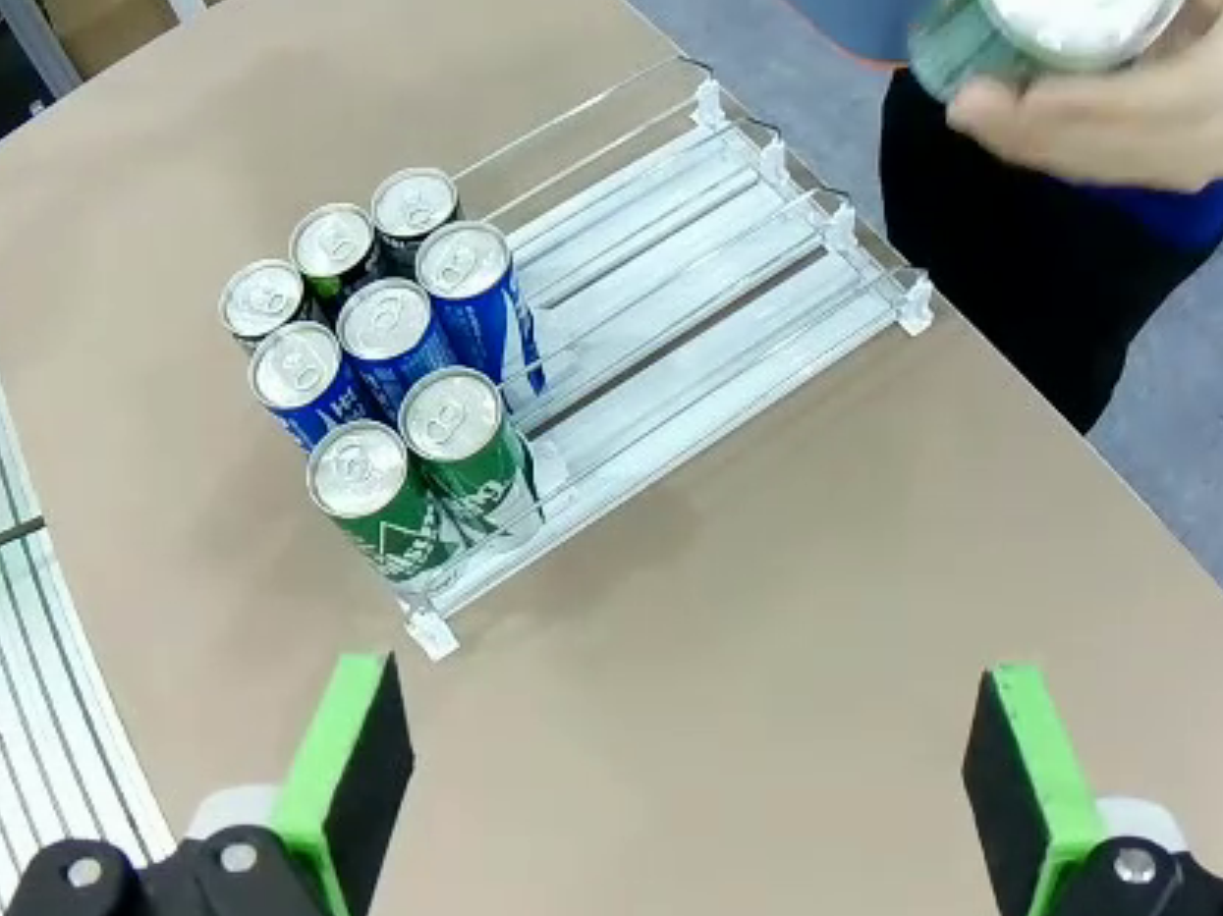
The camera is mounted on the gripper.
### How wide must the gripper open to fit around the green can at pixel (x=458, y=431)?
It's about 4.8 cm across.

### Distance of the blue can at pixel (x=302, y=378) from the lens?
Roughly 52.3 cm from the viewpoint.

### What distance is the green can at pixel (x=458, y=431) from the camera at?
The camera is 50.5 cm from the green can at pixel (x=458, y=431).

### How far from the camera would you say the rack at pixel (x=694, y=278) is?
Its depth is about 70.1 cm.

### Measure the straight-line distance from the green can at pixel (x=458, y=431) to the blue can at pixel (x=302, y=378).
It comes to 9.2 cm.

